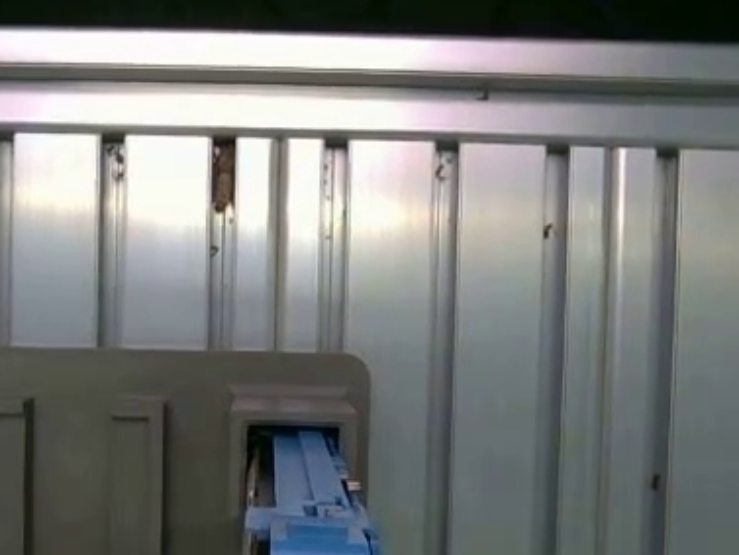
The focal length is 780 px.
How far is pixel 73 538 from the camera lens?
0.840 feet

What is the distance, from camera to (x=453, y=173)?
0.292 meters

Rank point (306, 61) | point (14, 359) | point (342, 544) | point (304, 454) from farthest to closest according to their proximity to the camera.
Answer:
1. point (306, 61)
2. point (14, 359)
3. point (304, 454)
4. point (342, 544)

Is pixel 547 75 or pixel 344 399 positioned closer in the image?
pixel 344 399

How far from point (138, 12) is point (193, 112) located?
2.982 feet

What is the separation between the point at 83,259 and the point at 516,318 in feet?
0.517

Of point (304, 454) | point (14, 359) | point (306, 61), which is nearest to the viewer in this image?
point (304, 454)

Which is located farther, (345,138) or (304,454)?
(345,138)

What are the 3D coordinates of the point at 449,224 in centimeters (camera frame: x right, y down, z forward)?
(2.8, -1.9, 29.1)

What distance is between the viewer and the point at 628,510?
0.965 ft

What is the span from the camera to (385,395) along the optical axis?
0.928ft

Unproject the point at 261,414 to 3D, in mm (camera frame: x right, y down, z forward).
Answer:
(-33, 42, 234)

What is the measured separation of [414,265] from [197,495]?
112 millimetres

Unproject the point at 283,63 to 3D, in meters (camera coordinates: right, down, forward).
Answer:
(-0.031, -0.076, 0.278)

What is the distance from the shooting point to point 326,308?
28.2 centimetres

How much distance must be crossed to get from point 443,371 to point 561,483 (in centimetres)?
5.9

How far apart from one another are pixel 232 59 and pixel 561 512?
20.2 centimetres

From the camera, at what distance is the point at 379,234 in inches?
11.18

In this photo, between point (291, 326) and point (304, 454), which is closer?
point (304, 454)

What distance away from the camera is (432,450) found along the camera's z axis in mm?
286

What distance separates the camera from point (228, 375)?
10.47 inches

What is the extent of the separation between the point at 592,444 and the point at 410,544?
0.076m

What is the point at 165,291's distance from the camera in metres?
0.273
